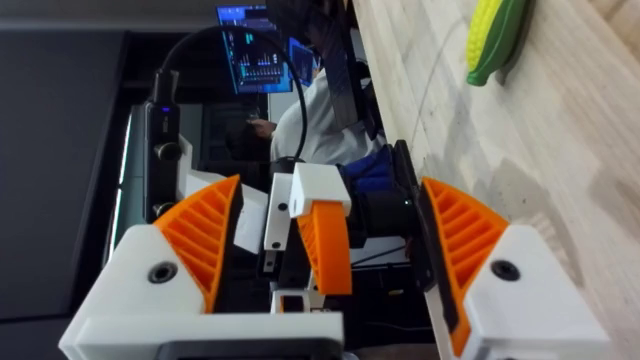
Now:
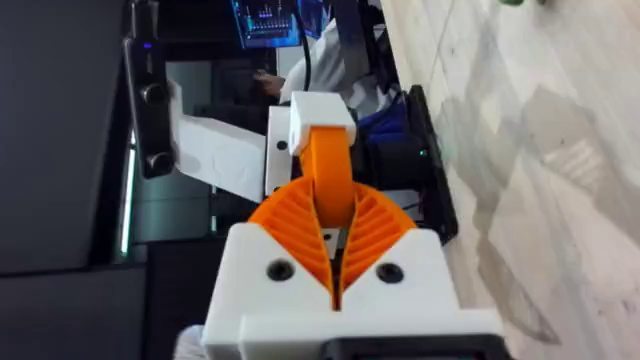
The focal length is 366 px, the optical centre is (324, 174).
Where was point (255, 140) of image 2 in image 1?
[257, 197]
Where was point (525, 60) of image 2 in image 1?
[492, 129]
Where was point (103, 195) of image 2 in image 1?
[89, 237]
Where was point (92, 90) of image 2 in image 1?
[84, 132]
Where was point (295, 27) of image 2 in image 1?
[286, 75]
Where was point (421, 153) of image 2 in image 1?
[406, 202]
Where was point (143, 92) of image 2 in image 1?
[157, 149]
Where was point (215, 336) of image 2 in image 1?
on the gripper
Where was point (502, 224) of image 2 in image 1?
hidden
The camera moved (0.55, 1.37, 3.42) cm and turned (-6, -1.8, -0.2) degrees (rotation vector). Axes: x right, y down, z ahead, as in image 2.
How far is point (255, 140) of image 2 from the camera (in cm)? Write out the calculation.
Same point in image 1: (257, 197)
Lens distortion: small
With the camera's turn undone = (257, 197) rotated by (6, 1.8, 0.2) degrees = (269, 158)
Disparity in y = 158 - 140 = 18 px
Pixels from centre = 158 - 174 = -16 px
Depth = (focal length * move down - pixels from centre * move ahead) / disparity = (366 * 1.37 - (-16) * 3.42) / 18 = (501.42 - (-54.72)) / 18 = 556.14 / 18 = 30.9 cm
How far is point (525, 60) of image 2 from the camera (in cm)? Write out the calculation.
Same point in image 1: (492, 129)
Lens distortion: small
With the camera's turn undone = (492, 129) rotated by (6, 1.8, 0.2) degrees = (510, 89)
Disparity in y = 89 - 60 = 29 px
Pixels from centre = 89 - 174 = -85 px
Depth = (focal length * move down - pixels from centre * move ahead) / disparity = (366 * 1.37 - (-85) * 3.42) / 29 = (501.42 - (-290.7)) / 29 = 792.12 / 29 = 27.3 cm
